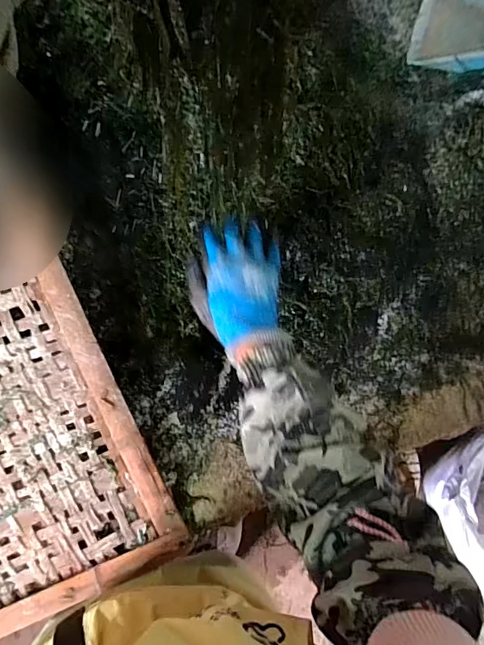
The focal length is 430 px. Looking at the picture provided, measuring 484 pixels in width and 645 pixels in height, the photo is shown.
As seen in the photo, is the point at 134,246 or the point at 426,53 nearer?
the point at 134,246

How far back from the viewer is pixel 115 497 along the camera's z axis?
0.541 metres

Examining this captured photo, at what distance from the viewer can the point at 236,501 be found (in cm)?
58.2

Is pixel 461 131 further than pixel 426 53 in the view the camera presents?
No

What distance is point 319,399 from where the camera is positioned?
15.18 inches

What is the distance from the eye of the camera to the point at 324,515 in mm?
335

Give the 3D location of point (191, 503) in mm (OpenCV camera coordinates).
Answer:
(-70, 255, 579)

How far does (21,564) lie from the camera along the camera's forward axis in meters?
0.518

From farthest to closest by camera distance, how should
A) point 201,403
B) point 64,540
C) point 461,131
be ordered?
point 461,131
point 201,403
point 64,540

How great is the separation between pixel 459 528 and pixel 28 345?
2.667ft

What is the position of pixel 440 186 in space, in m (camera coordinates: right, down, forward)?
(0.317, -0.214, 0.706)

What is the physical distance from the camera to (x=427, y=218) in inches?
28.52

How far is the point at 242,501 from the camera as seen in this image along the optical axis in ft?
1.914

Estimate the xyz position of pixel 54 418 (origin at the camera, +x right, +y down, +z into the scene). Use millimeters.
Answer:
(-241, 124, 537)

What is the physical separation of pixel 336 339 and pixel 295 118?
0.344 meters

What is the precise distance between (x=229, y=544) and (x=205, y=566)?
608mm

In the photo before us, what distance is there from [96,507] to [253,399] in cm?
29.1

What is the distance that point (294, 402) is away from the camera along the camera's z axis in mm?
392

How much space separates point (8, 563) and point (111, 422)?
0.222 metres

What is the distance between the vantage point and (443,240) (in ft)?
2.371

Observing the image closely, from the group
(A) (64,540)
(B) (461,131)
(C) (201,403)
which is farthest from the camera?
(B) (461,131)

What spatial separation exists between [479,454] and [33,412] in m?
0.817

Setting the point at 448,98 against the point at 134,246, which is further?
the point at 448,98
